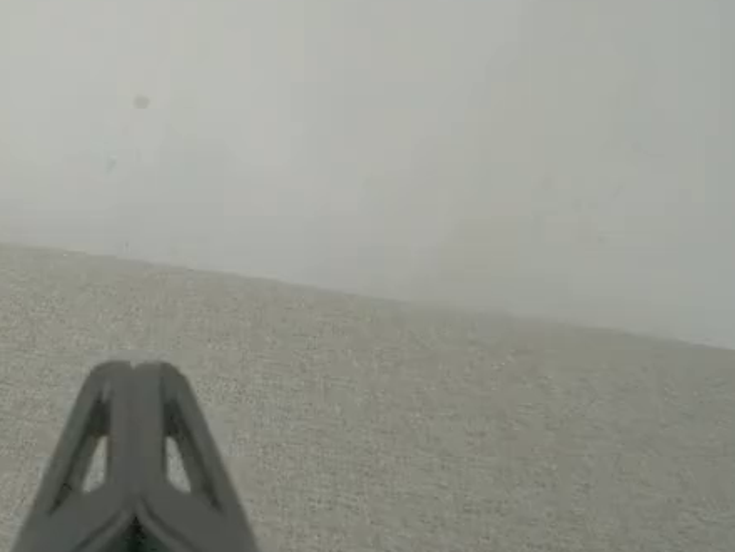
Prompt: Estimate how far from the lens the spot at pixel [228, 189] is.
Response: 0.576 m

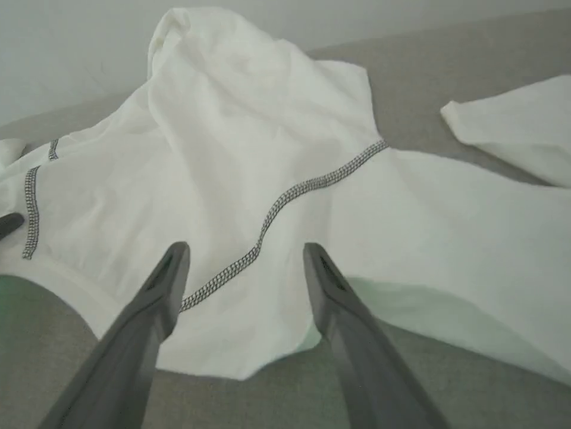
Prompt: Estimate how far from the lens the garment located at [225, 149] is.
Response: 0.243 m

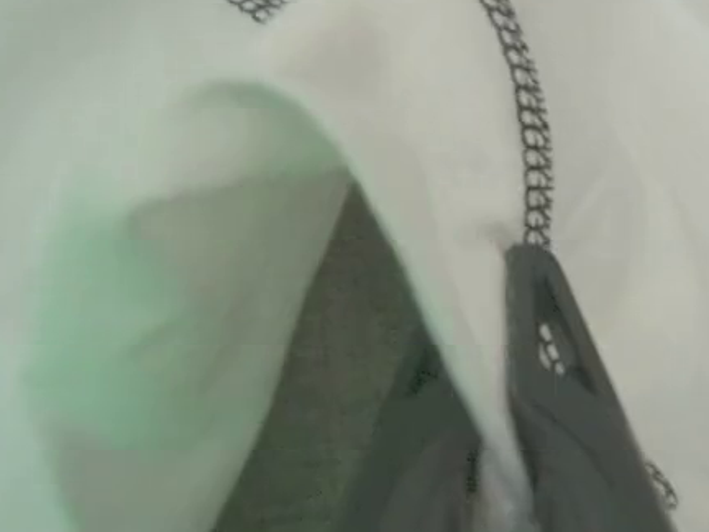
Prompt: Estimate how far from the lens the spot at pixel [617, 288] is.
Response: 0.152 m

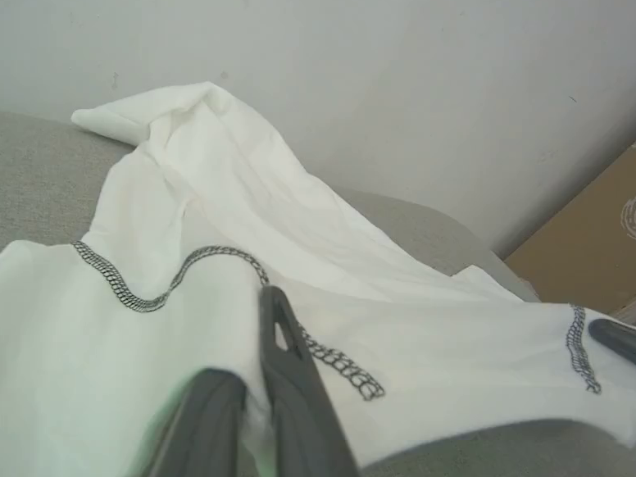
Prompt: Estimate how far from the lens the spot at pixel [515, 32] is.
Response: 0.661 m

